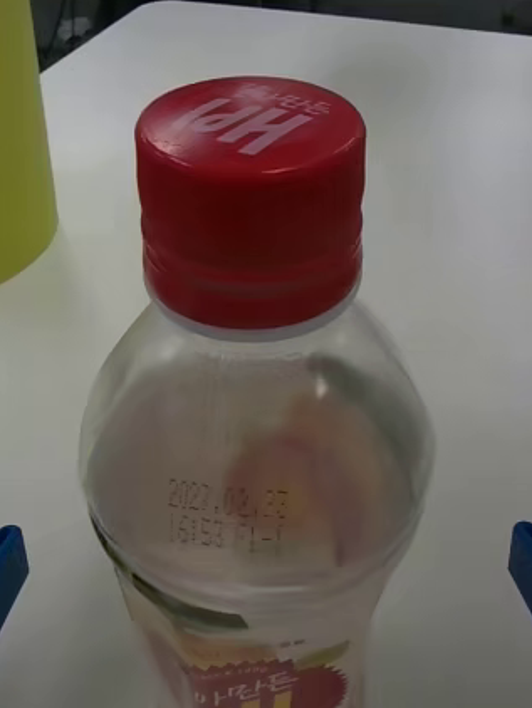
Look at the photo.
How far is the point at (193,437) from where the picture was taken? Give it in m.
0.099 m.

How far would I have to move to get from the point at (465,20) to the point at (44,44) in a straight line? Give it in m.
2.084 m.

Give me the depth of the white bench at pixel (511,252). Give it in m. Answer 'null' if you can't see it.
0.431 m.

